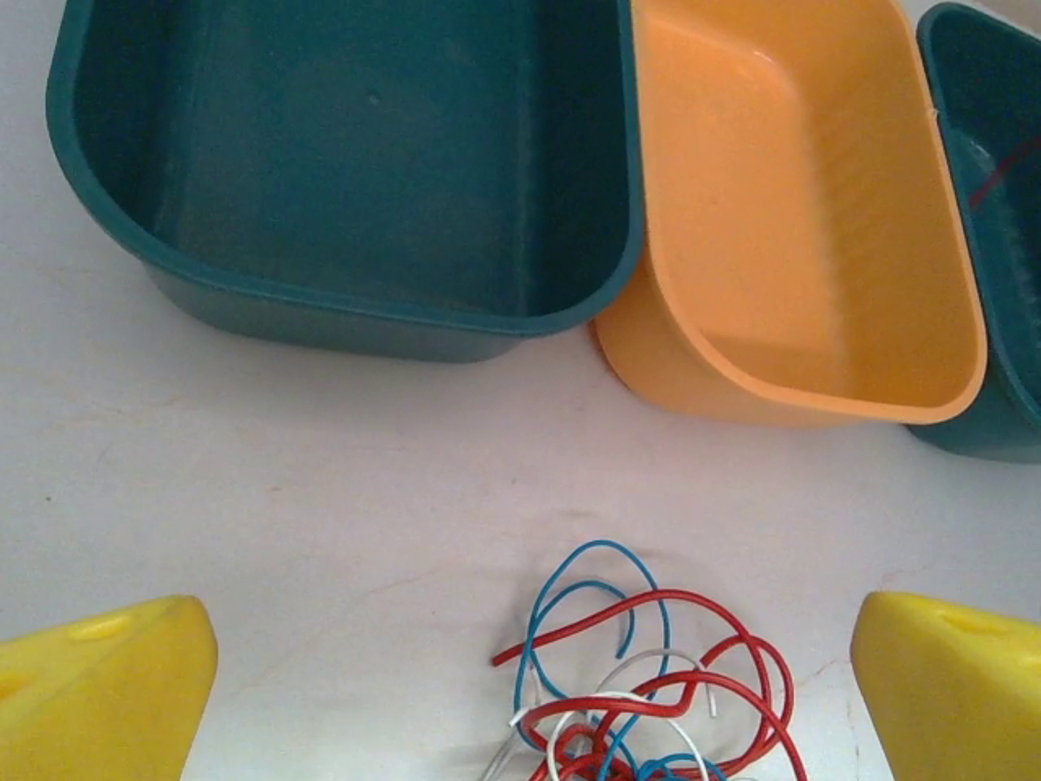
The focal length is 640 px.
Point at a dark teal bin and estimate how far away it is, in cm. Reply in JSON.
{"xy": [384, 178], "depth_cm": 24.9}
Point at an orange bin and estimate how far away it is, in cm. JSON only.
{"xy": [801, 293], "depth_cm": 31.8}
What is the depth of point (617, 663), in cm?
23.2
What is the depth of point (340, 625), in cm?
20.1
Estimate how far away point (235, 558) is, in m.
0.20
